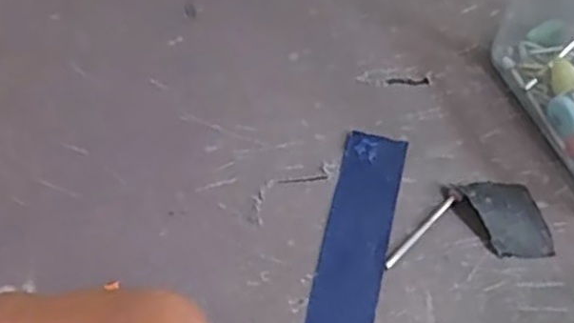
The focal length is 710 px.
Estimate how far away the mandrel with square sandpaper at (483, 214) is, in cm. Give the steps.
Opposite edges: (384, 264), (555, 251)
True size ~ 5.7 cm
Size in pixels = sqrt((555 - 384)**2 + (264 - 251)**2) = 171 px
Distance = focal length * true size / size in pixels = 710 * 5.7 / 171 = 23.7 cm
